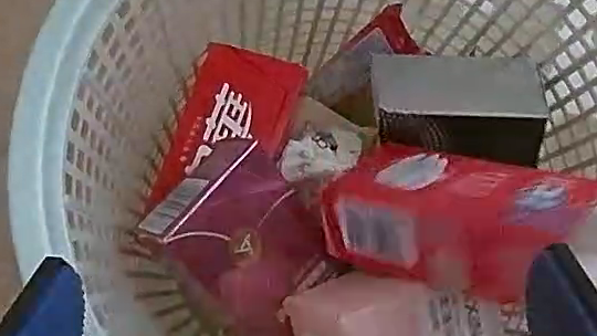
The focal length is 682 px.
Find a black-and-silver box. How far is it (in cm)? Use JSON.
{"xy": [459, 96], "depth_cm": 28.9}
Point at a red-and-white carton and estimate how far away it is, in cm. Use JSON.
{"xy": [459, 218], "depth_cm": 22.9}
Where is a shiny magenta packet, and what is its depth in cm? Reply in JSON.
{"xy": [243, 229], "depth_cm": 25.9}
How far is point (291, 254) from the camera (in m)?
0.265
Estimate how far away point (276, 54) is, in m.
0.344
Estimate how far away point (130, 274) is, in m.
0.261
